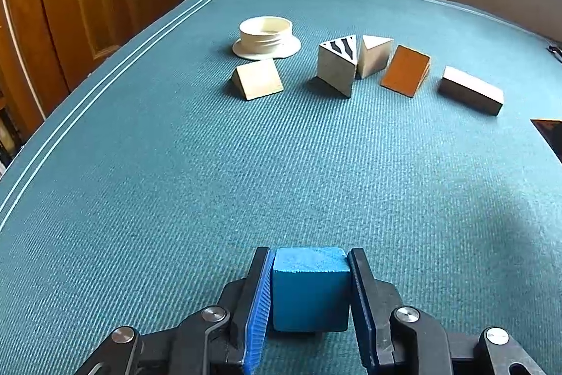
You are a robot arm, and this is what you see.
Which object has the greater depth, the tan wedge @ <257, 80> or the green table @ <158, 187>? That's the tan wedge.
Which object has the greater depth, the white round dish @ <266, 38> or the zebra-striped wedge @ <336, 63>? That's the white round dish.
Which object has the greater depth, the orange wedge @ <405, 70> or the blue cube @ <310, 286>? That's the orange wedge.
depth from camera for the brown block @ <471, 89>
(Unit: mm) Around 225 millimetres.
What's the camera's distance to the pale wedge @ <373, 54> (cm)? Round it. Maybe 23 centimetres.
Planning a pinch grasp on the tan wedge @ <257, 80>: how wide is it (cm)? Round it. Close to 3 centimetres.
